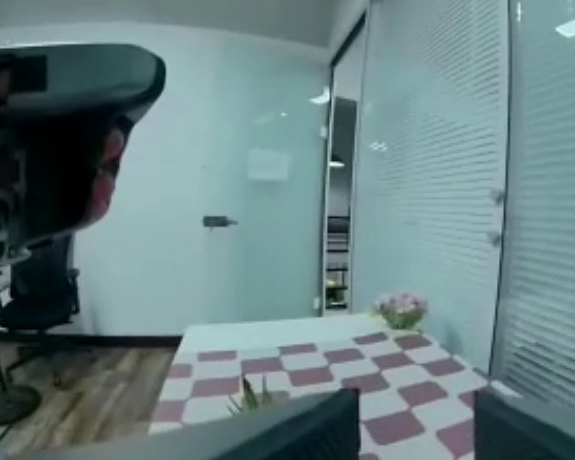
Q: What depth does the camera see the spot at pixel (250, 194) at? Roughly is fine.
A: The z-distance from the camera to the spot at pixel (250, 194) is 2.5 m.
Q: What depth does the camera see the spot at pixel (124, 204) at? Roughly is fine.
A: The z-distance from the camera to the spot at pixel (124, 204) is 2.5 m.
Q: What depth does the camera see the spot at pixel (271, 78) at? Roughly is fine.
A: The z-distance from the camera to the spot at pixel (271, 78) is 2.4 m.
